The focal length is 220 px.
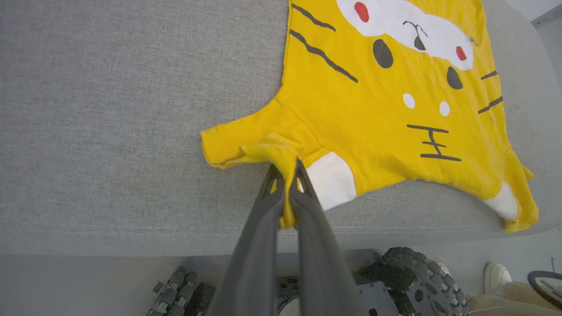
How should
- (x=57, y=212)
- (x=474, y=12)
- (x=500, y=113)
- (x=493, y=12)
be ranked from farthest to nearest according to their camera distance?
(x=493, y=12), (x=474, y=12), (x=500, y=113), (x=57, y=212)

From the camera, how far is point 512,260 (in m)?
0.80

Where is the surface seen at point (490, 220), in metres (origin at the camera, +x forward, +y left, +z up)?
(0.296, -0.307, -0.103)

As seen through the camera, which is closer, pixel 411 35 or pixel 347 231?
pixel 347 231

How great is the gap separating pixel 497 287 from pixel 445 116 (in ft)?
2.92

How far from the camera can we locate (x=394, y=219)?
9.60 inches

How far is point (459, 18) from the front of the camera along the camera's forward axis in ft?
0.99

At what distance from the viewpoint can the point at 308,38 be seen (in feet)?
0.68

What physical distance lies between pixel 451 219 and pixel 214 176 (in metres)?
0.31

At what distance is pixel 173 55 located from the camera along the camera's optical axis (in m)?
0.17

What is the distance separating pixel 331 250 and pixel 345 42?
21.7 centimetres

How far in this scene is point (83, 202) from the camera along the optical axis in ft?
0.50

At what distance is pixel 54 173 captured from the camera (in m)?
0.14

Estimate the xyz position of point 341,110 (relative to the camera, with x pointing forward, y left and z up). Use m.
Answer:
(0.203, -0.058, 0.038)

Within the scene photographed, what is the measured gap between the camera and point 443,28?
0.926ft

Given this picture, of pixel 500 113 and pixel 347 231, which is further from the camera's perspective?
pixel 500 113

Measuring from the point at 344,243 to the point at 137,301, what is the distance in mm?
443

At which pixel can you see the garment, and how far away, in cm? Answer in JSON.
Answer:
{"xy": [373, 114], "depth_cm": 21.5}
